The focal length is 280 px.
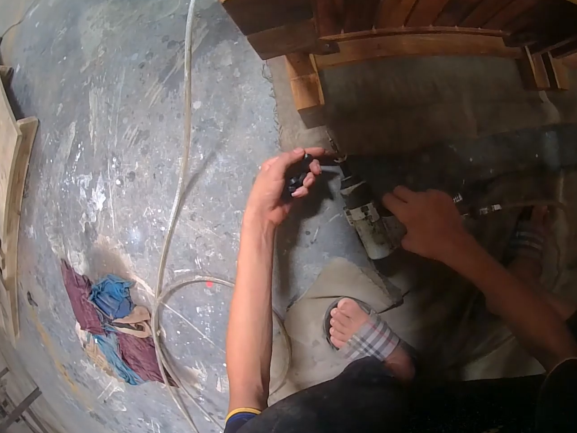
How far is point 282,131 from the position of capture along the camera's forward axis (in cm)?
45.2

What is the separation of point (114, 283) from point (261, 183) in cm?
47.4

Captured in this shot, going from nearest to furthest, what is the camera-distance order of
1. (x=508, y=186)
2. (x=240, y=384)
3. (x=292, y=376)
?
(x=240, y=384)
(x=508, y=186)
(x=292, y=376)

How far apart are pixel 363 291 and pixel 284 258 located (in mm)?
154

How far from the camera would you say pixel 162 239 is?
1.718 ft

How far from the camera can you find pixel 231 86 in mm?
452

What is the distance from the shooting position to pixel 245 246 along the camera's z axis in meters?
0.39

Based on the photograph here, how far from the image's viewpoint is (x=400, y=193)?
36.0cm

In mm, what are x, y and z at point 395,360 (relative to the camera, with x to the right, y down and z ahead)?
(179, 246, 399)

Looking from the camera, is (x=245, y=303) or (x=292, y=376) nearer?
(x=245, y=303)

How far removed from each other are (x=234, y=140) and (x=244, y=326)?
1.017ft

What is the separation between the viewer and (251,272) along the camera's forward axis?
0.38 m

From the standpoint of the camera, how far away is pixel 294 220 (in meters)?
0.48

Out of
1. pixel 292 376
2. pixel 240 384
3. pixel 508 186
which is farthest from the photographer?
pixel 292 376

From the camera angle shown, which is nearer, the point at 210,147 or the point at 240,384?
the point at 240,384

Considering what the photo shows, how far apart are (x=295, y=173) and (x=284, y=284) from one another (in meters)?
0.21

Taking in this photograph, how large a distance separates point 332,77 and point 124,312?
0.68 meters

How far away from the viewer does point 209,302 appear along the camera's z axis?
1.764 feet

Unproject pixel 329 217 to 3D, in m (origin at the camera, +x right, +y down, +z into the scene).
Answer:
(0.069, 0.002, 0.470)

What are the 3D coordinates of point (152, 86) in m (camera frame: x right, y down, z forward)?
(-0.284, -0.268, 0.472)

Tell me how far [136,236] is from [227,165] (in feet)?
0.88

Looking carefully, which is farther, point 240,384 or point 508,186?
point 508,186

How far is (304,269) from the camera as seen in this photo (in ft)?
1.62
